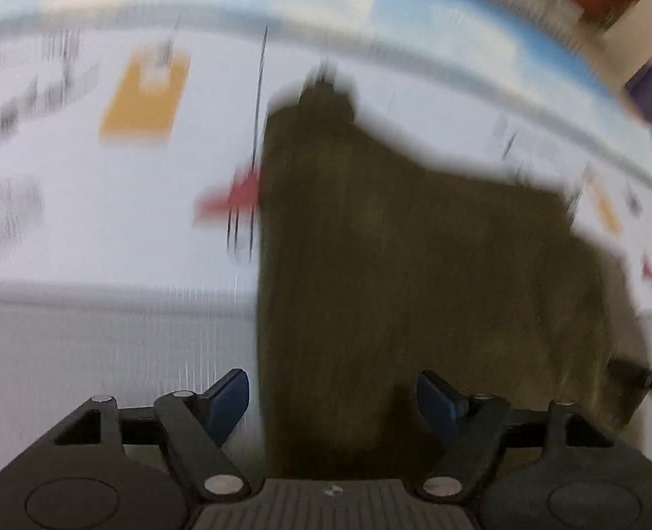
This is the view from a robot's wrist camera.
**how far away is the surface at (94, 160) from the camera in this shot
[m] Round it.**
0.23

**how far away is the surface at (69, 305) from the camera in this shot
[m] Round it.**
0.19

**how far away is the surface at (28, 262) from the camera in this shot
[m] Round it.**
0.19

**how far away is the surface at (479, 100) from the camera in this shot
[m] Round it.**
0.45

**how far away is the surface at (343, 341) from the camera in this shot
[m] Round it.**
0.20

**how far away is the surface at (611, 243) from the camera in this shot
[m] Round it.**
0.44

